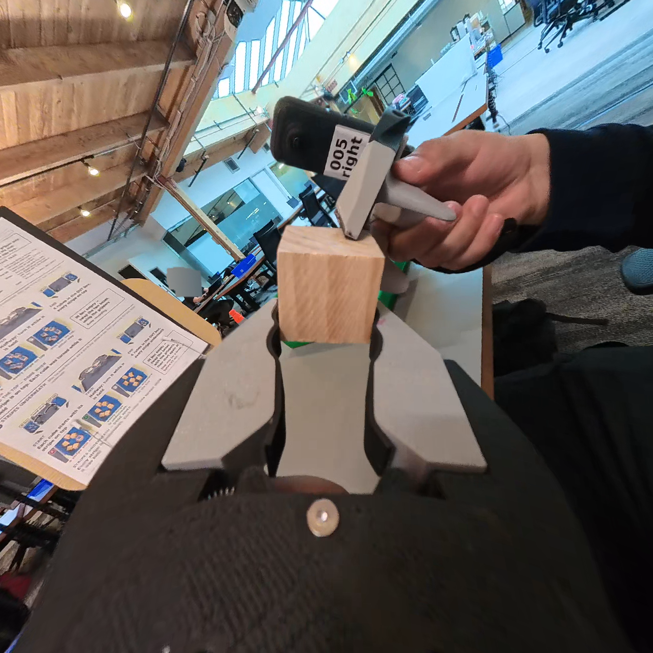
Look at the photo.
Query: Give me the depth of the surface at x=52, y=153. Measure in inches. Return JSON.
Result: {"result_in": 137.0}
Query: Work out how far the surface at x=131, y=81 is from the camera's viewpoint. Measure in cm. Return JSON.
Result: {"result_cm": 372.3}
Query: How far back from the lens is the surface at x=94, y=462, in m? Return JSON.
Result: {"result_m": 0.421}
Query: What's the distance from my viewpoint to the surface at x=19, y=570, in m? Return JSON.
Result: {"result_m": 2.862}
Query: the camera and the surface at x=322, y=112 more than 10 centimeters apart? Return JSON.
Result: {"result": true}
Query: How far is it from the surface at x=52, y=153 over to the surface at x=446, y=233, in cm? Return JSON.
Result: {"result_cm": 530.1}
